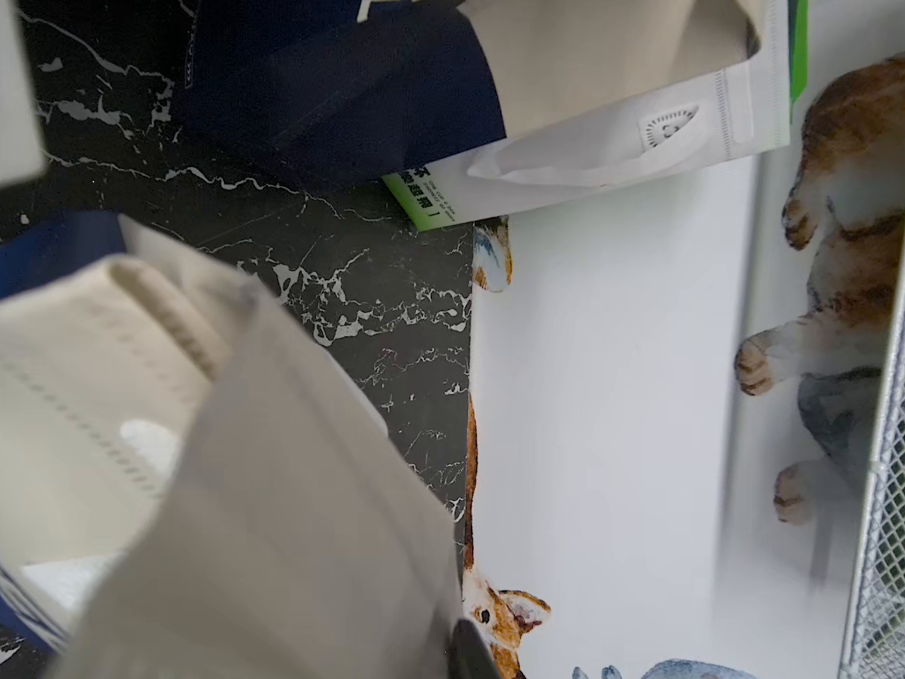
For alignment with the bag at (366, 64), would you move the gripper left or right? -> Confirmed: left.
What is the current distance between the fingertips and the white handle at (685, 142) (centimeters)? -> Around 28 centimeters, I'd say.
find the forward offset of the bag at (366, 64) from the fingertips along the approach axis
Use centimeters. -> Approximately 17 centimeters.
